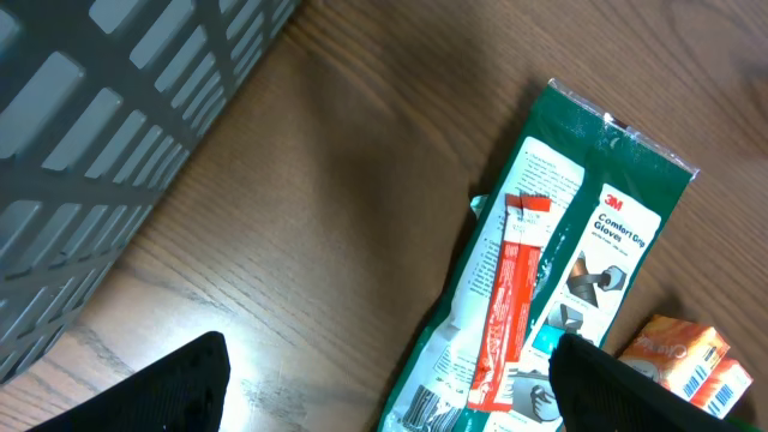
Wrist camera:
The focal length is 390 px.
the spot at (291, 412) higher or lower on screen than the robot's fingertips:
Lower
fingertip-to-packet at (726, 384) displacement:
Right by 0.25 m, down by 0.17 m, forward by 0.13 m
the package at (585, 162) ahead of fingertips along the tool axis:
0.19 m
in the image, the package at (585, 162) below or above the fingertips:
Above
